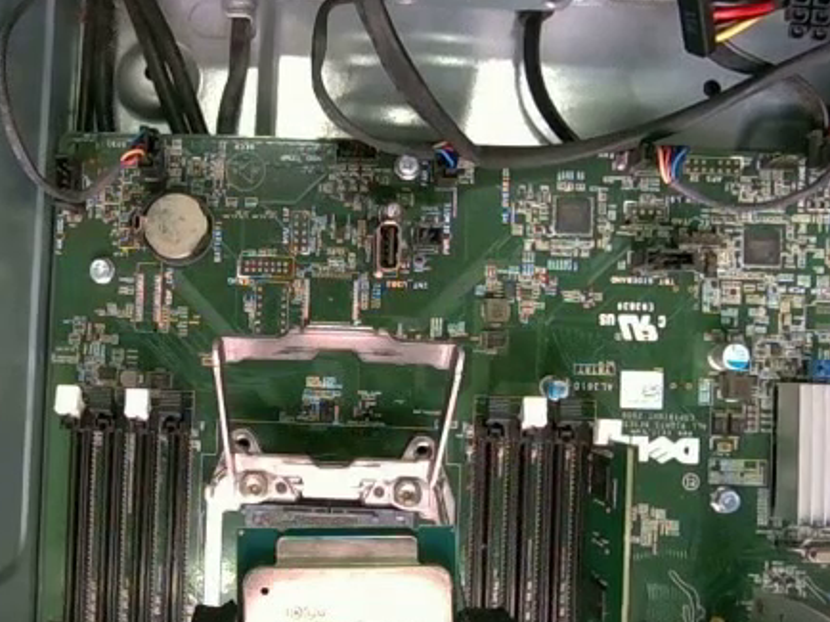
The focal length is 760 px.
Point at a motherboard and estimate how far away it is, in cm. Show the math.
Location: (630, 328)
Endpoints: (47, 422), (807, 463)
Span in the image = √((807 - 47)² + (463 - 422)²) = 761 px
Actual span ≈ 22.8 cm
Distance from the camera = focal length × actual span / span in the image = 760 × 22.8 / 761 = 22.8 cm
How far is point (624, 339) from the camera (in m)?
0.232
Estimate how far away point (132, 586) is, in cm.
23.3
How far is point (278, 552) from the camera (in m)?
0.151
